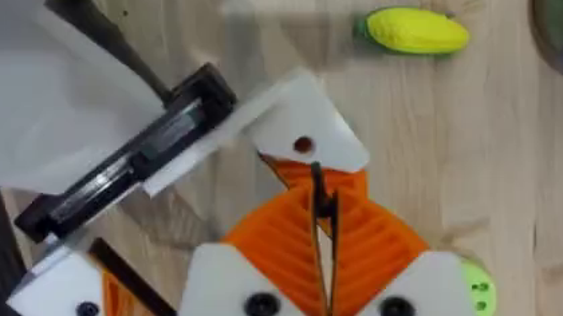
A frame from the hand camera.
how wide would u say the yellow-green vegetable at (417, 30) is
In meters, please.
0.033 meters
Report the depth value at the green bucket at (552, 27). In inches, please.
14.7 inches
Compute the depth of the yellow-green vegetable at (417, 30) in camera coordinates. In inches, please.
14.3 inches
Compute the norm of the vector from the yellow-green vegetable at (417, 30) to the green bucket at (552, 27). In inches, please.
4.2 inches
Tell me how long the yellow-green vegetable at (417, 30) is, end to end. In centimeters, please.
8.7 centimeters
